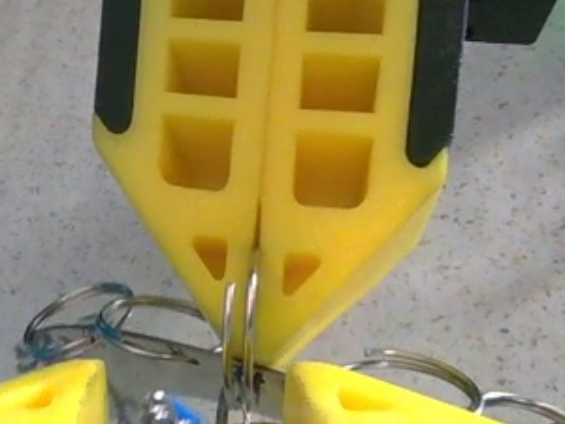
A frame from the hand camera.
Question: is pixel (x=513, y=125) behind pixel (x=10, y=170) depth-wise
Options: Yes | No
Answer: No

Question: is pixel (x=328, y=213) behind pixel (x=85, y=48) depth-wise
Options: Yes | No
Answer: No

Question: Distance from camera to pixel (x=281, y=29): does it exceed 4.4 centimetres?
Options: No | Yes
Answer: Yes

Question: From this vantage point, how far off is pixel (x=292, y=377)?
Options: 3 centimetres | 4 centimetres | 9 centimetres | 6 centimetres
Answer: 9 centimetres

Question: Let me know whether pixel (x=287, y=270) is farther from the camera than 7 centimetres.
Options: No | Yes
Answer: Yes

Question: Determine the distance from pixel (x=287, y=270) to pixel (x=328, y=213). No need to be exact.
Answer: 1 centimetre.

